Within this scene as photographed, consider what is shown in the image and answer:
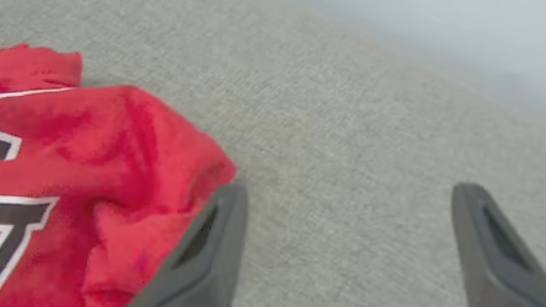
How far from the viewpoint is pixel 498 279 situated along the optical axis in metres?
0.078

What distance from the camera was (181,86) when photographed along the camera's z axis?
0.263 metres

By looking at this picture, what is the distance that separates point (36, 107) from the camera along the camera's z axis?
193 millimetres

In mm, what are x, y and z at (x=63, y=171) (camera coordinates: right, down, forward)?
(-71, 6, 187)

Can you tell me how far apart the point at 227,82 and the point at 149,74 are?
38 mm

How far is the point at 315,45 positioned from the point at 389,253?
0.140m

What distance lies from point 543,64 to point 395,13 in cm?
13.3

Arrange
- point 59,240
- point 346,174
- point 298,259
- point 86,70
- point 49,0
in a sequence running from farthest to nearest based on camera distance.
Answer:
1. point 49,0
2. point 86,70
3. point 346,174
4. point 298,259
5. point 59,240

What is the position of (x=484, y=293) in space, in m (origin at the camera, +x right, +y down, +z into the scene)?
(0.035, 0.023, 0.082)

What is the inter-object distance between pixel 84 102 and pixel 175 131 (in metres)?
0.033

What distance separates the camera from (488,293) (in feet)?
0.264

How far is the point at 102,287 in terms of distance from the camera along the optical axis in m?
0.176

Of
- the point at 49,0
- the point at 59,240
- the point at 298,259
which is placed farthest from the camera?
the point at 49,0

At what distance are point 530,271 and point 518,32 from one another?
1.217ft

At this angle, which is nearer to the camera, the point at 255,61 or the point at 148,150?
the point at 148,150

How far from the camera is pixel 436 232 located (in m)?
0.222

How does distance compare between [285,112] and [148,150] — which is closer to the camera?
[148,150]

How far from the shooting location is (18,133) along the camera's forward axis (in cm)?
19.0

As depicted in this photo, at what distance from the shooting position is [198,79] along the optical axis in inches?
10.54

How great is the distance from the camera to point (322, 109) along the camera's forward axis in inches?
10.39

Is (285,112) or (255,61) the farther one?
(255,61)

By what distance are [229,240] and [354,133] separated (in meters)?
0.169

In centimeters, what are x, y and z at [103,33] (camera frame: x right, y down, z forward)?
(-8.7, -6.2, 28.5)
